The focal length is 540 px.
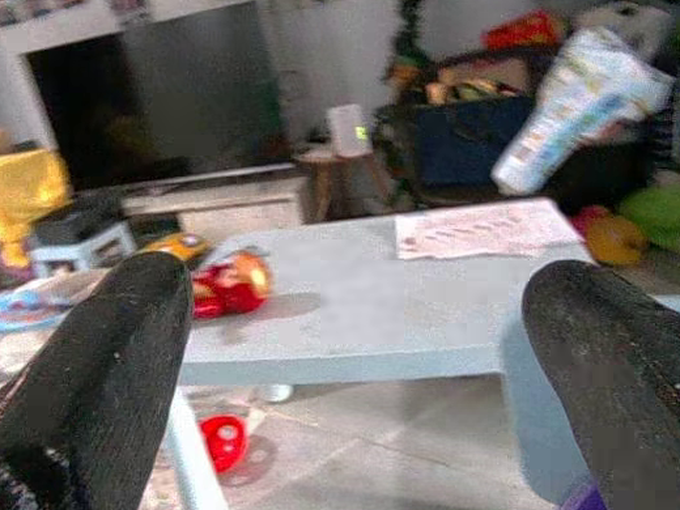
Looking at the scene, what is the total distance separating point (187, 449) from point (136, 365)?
34.24 inches

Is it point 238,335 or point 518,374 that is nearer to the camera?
point 518,374

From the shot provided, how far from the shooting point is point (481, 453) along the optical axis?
1.09m

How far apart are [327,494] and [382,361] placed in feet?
1.59

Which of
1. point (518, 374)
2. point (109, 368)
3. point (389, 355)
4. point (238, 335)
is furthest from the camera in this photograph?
point (238, 335)

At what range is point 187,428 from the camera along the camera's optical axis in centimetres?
85.2

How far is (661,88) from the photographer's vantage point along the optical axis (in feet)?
3.87

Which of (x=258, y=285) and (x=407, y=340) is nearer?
(x=407, y=340)

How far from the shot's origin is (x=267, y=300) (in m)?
0.90

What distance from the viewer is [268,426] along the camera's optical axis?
125.3 cm

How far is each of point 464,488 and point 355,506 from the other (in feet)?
0.69

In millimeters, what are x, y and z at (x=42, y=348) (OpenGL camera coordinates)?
(-39, -12, -68)

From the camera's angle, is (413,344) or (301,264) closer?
(413,344)

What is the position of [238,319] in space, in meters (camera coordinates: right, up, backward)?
(-0.164, -0.105, -0.855)

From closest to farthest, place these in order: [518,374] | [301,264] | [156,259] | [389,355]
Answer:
[156,259] → [518,374] → [389,355] → [301,264]

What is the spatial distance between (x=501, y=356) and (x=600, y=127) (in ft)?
3.14

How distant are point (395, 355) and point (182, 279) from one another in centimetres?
63.6

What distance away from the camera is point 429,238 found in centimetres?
100.0

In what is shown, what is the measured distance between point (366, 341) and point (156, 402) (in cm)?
67.7

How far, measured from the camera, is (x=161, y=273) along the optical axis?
0.09 metres

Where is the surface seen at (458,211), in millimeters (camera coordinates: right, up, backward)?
(241, 89, -1088)

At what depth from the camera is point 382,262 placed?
954 millimetres

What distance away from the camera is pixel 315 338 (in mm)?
775
